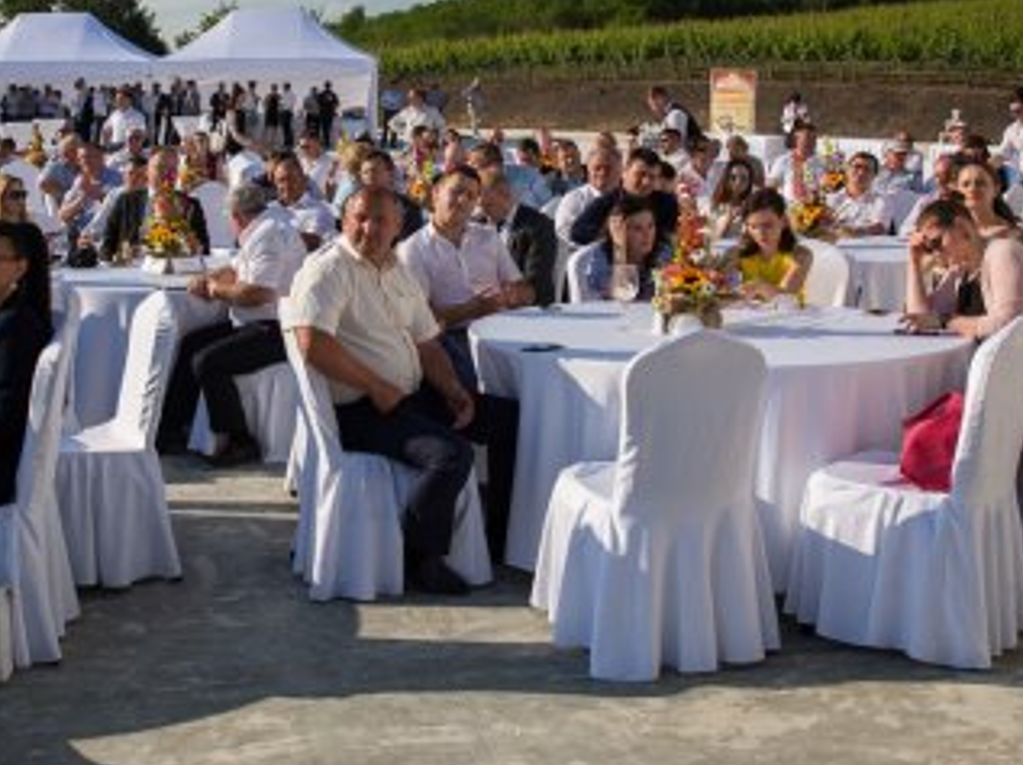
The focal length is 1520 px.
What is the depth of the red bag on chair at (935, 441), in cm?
511.7
